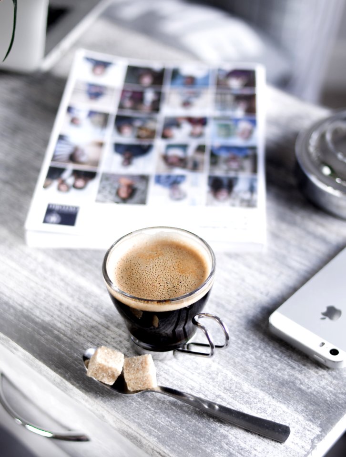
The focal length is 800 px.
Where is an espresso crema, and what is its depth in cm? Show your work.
Position in the image: (159, 271)
Edges: (107, 273), (210, 269)
Apparent size = sqrt((210 - 107)^2 + (273 - 269)^2) = 103 px
Real size: about 6.2 cm
Depth = focal length * real size / apparent size = 800 * 6.2 / 103 = 48.2 cm
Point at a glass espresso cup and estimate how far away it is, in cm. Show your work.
Position in the image: (161, 288)
Edges: (142, 229), (185, 352)
Apparent size = sqrt((185 - 142)^2 + (352 - 229)^2) = 130 px
Real size: about 7.8 cm
Depth = focal length * real size / apparent size = 800 * 7.8 / 130 = 48.0 cm
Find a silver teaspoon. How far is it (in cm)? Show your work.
Position in the image: (207, 407)
Edges: (84, 364), (289, 434)
Apparent size = sqrt((289 - 84)^2 + (434 - 364)^2) = 217 px
Real size: about 12.5 cm
Depth = focal length * real size / apparent size = 800 * 12.5 / 217 = 46.1 cm
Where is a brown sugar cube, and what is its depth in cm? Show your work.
Position in the image: (106, 365)
Edges: (95, 379), (116, 350)
Apparent size = sqrt((116 - 95)^2 + (379 - 350)^2) = 36 px
Real size: about 2.1 cm
Depth = focal length * real size / apparent size = 800 * 2.1 / 36 = 46.7 cm
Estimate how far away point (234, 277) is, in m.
0.548
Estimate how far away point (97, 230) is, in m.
0.559
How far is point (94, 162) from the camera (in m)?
0.609
